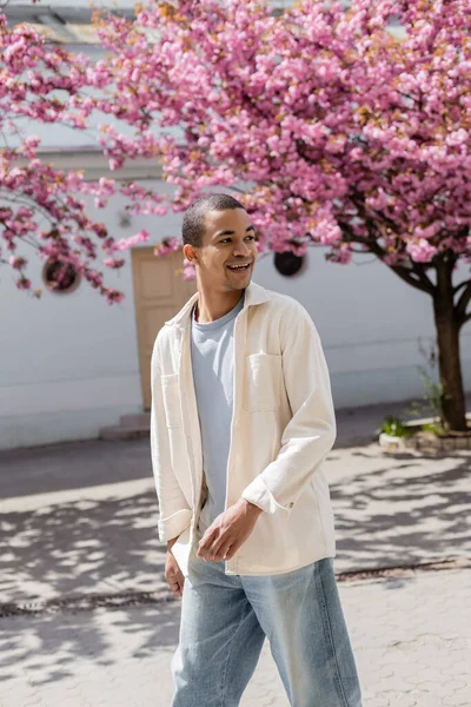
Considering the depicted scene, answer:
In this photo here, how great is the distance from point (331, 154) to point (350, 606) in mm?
6046

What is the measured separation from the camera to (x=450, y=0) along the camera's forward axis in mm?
10422

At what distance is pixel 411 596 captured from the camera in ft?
20.5

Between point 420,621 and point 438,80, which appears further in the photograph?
point 438,80

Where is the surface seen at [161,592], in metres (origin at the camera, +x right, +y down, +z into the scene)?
(-0.49, 1.59, 6.86)

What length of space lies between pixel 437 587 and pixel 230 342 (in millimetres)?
3767

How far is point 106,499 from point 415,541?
380 cm

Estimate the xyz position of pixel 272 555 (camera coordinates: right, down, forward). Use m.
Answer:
(0.11, 0.59, 3.01)

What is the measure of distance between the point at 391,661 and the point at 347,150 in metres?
7.06

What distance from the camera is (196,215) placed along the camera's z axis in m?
3.18

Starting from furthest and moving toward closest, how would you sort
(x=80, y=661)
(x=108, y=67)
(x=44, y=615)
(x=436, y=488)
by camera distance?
(x=108, y=67) → (x=436, y=488) → (x=44, y=615) → (x=80, y=661)

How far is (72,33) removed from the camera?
1463cm

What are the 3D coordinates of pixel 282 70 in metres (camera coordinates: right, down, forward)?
(0.47, -2.85, 10.36)

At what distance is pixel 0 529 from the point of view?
9453 mm

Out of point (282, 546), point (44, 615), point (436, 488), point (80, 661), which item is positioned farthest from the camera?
point (436, 488)

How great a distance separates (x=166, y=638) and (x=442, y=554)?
2397 mm

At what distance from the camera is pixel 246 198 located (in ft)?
35.2

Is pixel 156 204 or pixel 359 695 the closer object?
pixel 359 695

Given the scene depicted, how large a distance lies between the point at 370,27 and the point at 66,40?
5.56 metres

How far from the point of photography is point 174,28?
11.2 m

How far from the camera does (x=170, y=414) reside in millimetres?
3312

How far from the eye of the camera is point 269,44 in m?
10.6

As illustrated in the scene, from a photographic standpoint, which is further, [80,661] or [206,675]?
[80,661]
